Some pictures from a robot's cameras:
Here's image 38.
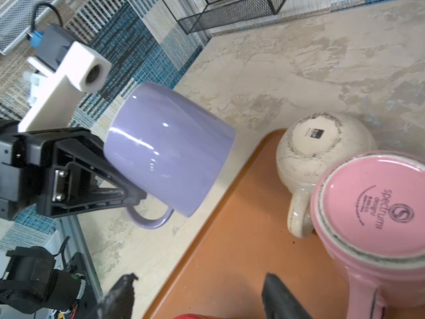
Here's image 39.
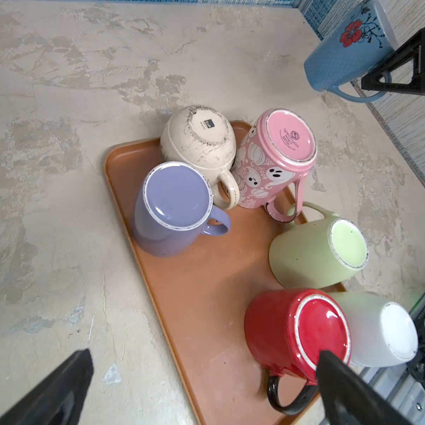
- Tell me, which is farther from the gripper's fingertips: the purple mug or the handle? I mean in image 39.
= handle
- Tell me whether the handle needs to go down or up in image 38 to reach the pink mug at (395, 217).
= up
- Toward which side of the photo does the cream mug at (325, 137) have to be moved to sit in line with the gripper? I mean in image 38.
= left
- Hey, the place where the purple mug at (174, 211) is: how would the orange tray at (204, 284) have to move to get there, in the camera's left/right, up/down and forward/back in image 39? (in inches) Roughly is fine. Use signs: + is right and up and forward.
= (-1, +4, -3)
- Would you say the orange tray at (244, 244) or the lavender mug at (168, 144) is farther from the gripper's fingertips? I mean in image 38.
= orange tray
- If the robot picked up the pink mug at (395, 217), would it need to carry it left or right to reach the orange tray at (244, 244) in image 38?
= left
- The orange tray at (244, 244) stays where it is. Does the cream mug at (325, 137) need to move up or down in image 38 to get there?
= down
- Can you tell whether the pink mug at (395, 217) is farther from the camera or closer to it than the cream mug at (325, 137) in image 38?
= closer
